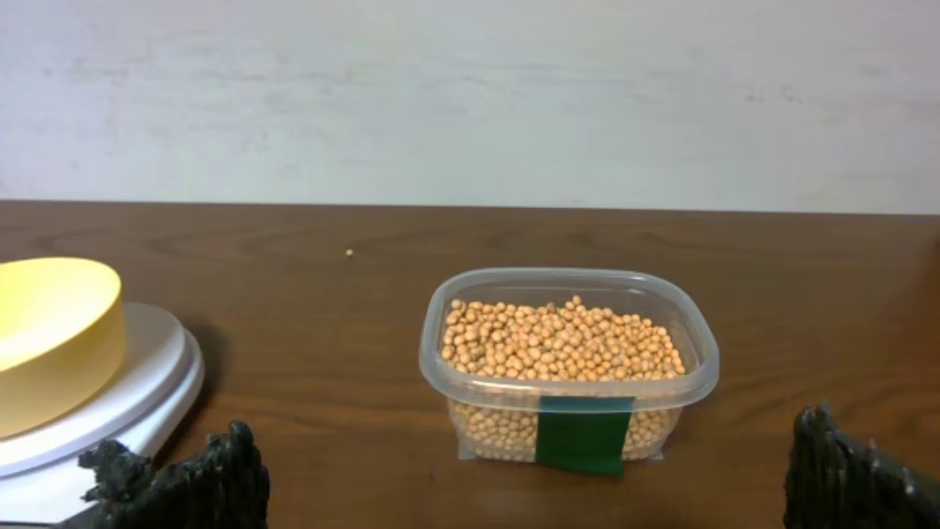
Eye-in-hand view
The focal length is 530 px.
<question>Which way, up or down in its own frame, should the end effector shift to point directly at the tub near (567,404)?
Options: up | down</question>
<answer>down</answer>
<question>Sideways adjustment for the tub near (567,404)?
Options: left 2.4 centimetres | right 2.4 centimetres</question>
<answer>right 2.4 centimetres</answer>
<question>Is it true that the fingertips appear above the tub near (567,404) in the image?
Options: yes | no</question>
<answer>no</answer>
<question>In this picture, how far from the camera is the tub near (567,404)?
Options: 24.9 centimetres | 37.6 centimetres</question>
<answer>24.9 centimetres</answer>
